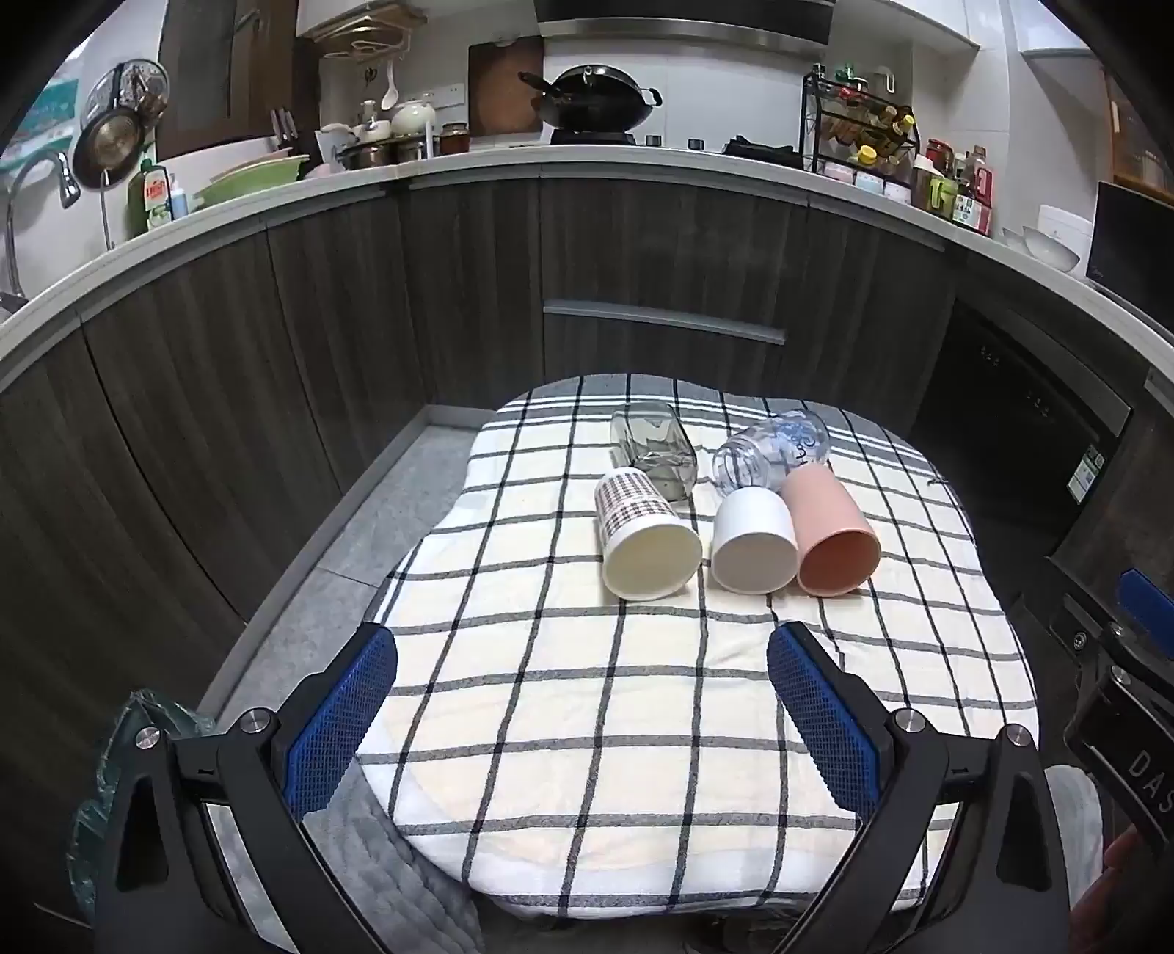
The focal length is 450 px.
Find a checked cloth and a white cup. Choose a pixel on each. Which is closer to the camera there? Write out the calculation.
Checked cloth: at (580, 753), depth ~ 24.4 cm
White cup: at (756, 555), depth ~ 31.2 cm
Depths: 24.4 < 31.2
Answer: checked cloth
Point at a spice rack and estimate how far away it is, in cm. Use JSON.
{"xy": [821, 147], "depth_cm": 93.1}
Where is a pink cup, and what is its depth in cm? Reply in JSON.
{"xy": [825, 521], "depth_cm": 31.2}
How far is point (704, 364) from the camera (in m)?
1.046
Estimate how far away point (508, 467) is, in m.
0.454
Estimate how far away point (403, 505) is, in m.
1.125
